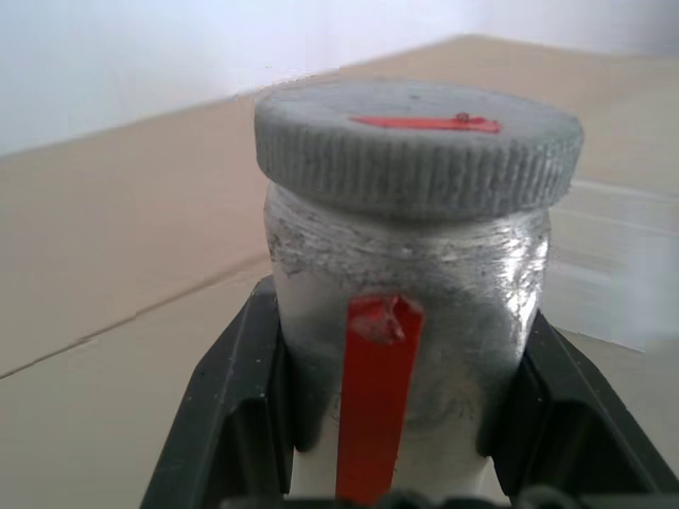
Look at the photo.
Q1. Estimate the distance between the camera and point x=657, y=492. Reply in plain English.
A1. From the lens, point x=657, y=492 is about 5.3 cm away.

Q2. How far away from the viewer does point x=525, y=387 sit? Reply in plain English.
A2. Point x=525, y=387 lies at roughly 6.3 cm from the camera.

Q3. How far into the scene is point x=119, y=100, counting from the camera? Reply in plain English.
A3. The distance between the lens and point x=119, y=100 is 54.6 cm.

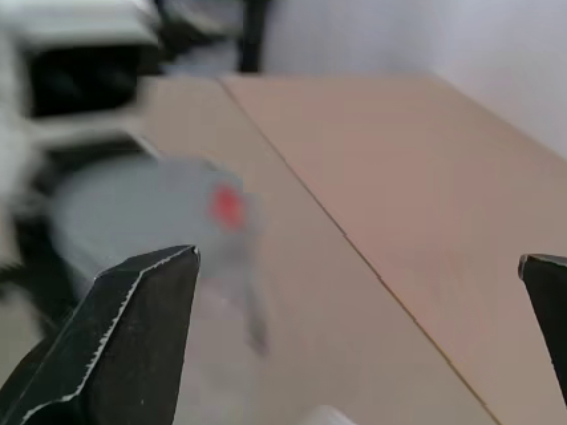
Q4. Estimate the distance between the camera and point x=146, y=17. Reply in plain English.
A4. From the lens, point x=146, y=17 is about 16.9 cm away.

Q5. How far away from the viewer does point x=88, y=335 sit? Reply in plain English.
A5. Point x=88, y=335 lies at roughly 6.7 cm from the camera.

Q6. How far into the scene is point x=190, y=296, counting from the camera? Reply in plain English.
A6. The distance between the lens and point x=190, y=296 is 10.0 cm.

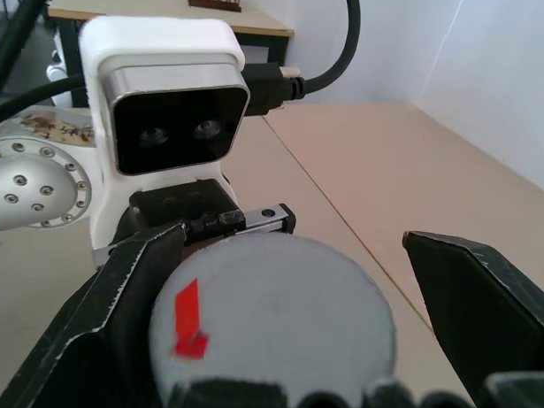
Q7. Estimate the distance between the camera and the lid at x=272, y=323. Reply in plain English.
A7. From the lens, the lid at x=272, y=323 is about 6.3 cm away.

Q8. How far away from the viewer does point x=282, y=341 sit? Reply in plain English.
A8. Point x=282, y=341 lies at roughly 6.1 cm from the camera.

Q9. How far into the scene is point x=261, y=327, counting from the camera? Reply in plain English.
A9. The distance between the lens and point x=261, y=327 is 6.3 cm.

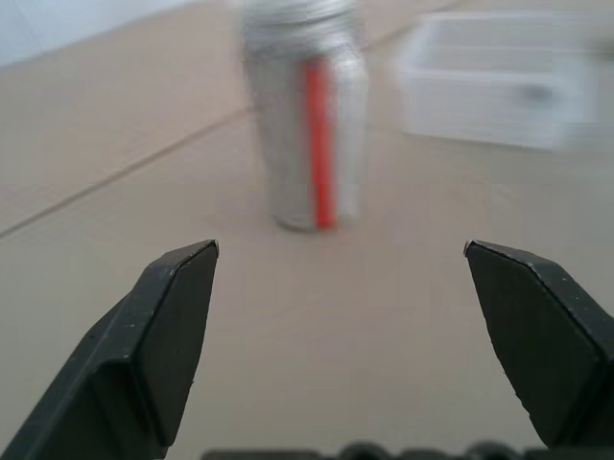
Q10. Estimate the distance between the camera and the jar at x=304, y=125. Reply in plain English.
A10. From the lens, the jar at x=304, y=125 is about 16.2 cm away.

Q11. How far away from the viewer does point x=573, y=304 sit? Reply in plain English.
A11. Point x=573, y=304 lies at roughly 6.7 cm from the camera.

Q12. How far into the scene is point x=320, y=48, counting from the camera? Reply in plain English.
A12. The distance between the lens and point x=320, y=48 is 14.3 cm.

